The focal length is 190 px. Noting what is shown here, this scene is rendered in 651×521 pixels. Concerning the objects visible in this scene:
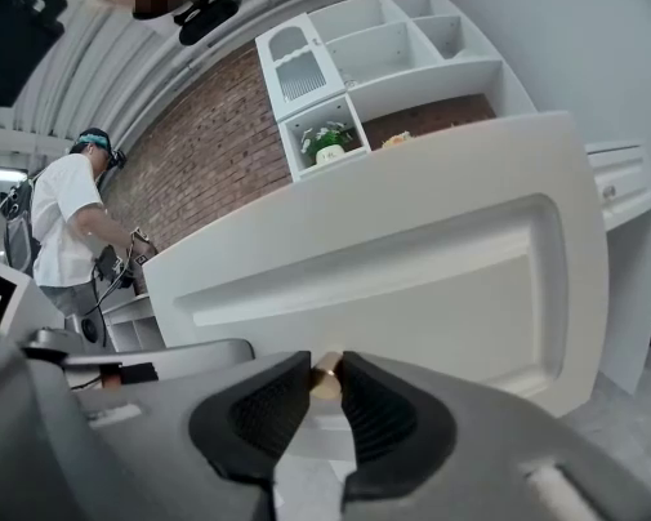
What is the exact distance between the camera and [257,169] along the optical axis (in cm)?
106.4

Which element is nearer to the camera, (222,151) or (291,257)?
(291,257)

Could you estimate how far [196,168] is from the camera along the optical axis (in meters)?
1.194

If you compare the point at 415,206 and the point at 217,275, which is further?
the point at 217,275

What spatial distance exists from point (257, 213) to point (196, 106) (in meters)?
1.906

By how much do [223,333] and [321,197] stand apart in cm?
12.0

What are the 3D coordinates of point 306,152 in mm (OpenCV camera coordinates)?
(-77, -426, 708)

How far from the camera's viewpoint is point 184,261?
0.433 ft

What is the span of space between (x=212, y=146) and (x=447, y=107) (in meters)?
1.484

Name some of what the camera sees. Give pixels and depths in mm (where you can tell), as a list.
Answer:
- person [65, 234]
- small brass knob [326, 373]: 95 mm

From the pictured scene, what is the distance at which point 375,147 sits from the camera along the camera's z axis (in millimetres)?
864

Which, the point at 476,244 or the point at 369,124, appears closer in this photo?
the point at 476,244

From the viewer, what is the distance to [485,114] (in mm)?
690

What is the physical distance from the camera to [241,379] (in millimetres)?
68

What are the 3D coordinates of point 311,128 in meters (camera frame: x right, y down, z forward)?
(-0.061, -0.560, 0.728)

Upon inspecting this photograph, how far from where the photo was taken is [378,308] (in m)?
0.108

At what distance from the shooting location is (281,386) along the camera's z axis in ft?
0.248

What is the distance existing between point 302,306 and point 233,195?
1.230 metres
